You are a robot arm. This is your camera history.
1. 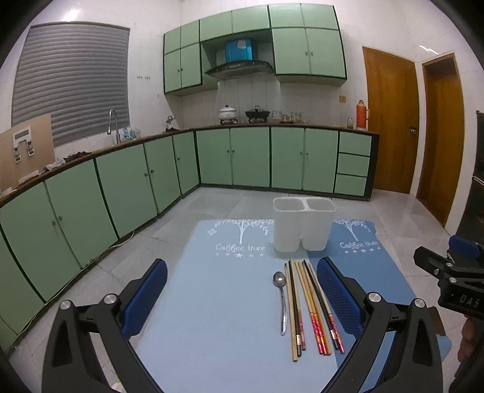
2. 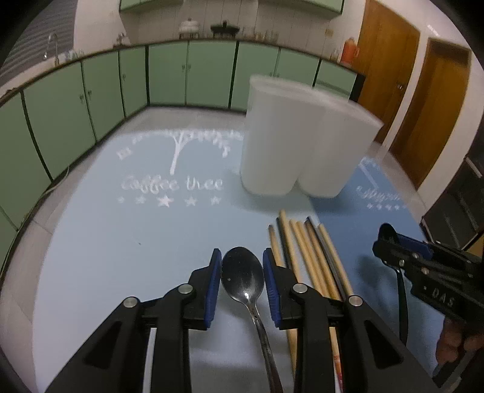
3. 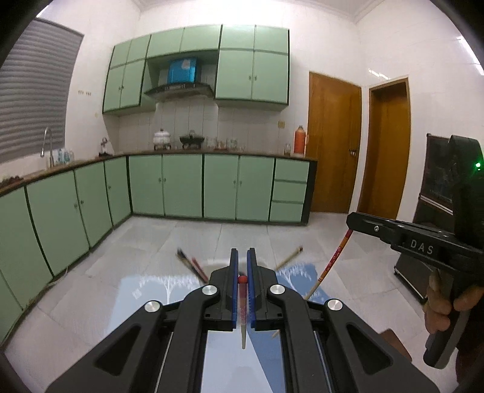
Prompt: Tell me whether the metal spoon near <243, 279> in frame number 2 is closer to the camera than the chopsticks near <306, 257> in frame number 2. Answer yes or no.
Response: Yes.

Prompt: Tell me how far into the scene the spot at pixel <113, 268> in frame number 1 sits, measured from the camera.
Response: About 105.7 centimetres.

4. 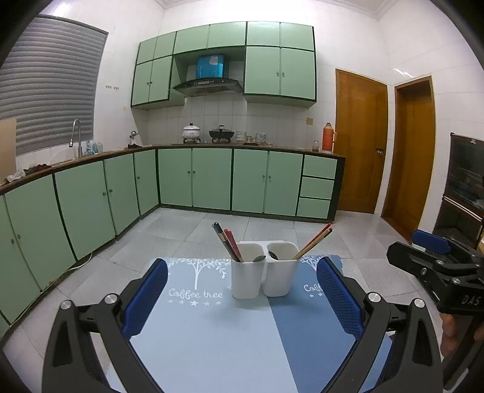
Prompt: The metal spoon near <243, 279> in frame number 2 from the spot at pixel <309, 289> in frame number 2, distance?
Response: About 5.1 centimetres.

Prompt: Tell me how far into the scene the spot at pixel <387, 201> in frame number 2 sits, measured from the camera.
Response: About 25.8 centimetres.

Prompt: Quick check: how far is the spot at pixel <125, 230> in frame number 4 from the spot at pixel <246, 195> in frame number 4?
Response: About 136.7 centimetres.

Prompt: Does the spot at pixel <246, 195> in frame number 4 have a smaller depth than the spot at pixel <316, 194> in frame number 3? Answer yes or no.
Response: Yes.

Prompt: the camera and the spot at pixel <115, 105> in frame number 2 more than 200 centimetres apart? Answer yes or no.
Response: No.

